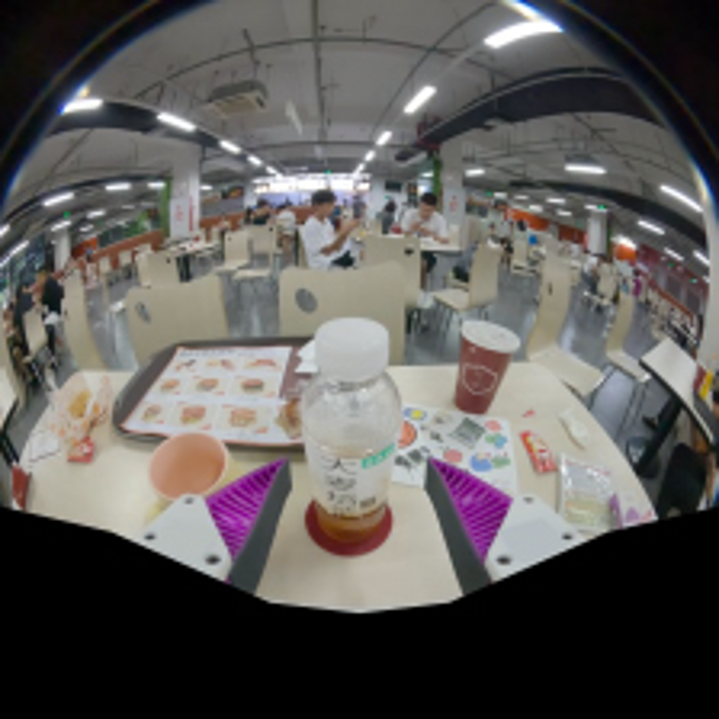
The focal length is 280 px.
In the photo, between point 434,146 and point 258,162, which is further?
point 258,162

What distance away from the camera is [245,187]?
623.8cm

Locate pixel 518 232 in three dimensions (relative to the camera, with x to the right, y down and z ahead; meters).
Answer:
(3.418, -2.714, 4.895)

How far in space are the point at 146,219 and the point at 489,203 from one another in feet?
31.308

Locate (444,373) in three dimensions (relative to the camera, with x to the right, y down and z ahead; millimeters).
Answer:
(155, 28, 497)

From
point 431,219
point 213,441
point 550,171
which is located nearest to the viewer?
point 213,441

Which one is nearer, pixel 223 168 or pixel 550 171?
pixel 550 171

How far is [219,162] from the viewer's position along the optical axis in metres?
5.558

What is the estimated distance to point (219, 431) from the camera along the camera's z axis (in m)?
0.345

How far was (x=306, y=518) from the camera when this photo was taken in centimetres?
25.2

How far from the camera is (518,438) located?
1.154ft

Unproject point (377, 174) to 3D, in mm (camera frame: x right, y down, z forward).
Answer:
(482, -5146, 6642)

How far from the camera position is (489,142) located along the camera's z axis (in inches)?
178.04

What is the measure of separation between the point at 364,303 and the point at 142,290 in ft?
2.179

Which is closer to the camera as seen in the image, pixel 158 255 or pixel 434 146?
pixel 158 255

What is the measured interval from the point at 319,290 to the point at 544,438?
0.599 m

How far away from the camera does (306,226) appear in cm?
222.7

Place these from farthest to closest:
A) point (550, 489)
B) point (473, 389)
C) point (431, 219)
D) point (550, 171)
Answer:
point (550, 171) > point (431, 219) > point (473, 389) > point (550, 489)

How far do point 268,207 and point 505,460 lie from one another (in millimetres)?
5126

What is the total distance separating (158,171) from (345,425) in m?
8.819

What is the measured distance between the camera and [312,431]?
0.527 ft

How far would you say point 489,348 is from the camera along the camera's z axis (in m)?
0.336

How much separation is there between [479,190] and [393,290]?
8.047 meters
